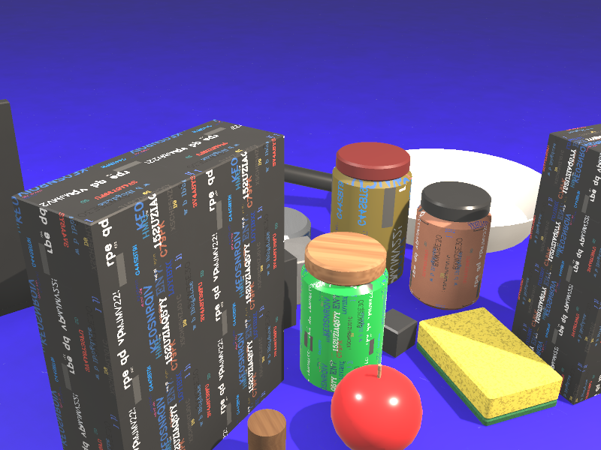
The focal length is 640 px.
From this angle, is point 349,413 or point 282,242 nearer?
point 349,413

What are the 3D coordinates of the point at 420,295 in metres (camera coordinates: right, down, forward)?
(0.113, 0.067, 0.608)

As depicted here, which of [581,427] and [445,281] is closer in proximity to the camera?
[581,427]

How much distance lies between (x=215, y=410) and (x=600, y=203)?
296mm

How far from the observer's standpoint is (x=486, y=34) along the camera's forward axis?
6.338 feet

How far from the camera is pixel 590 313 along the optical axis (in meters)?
0.460

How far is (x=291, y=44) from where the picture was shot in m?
1.759

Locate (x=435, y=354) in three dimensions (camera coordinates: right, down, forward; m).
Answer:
(0.110, 0.105, 0.523)

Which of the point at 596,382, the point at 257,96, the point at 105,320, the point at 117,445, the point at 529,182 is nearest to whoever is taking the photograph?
the point at 105,320

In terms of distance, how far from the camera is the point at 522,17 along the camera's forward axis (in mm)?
2248

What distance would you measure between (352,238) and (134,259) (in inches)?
7.95

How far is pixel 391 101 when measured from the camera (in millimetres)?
1255

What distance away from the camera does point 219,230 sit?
38.9 cm

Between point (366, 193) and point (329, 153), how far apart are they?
40.9 cm

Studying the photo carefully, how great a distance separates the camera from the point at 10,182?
0.536 metres

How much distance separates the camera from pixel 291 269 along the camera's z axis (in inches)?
21.74

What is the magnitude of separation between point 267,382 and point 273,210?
0.466 ft
